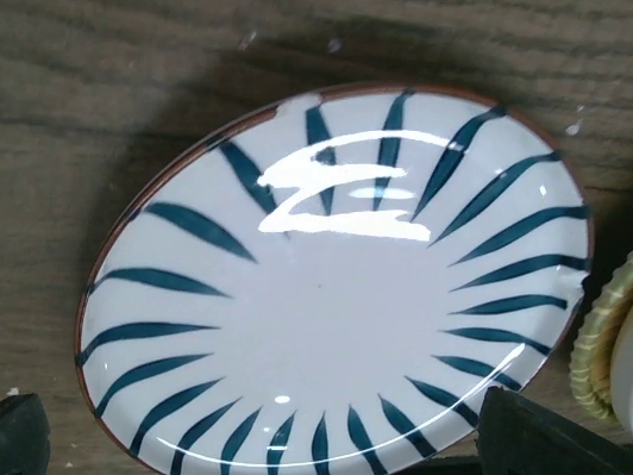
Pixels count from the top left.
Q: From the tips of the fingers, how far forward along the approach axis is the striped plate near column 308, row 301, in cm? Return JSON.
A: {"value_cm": 8.5}
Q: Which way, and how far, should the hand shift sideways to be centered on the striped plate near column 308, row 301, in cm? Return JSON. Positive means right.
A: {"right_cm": 1.9}
